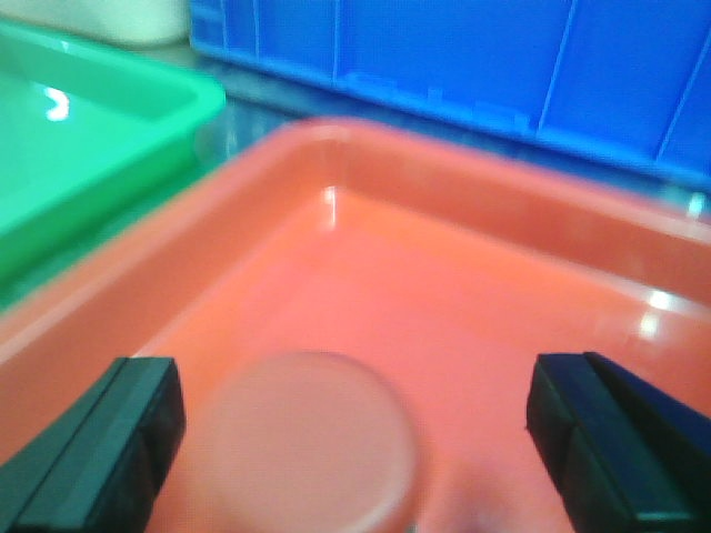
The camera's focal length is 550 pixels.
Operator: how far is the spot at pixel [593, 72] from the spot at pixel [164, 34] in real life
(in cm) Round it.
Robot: About 31 cm apart.
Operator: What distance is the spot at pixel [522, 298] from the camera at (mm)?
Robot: 221 mm or so.
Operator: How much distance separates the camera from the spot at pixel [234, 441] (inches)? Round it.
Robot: Around 5 in.
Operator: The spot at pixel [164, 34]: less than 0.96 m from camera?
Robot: yes
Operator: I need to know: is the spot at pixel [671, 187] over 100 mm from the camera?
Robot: yes
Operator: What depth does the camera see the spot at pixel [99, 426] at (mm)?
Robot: 84 mm, roughly.
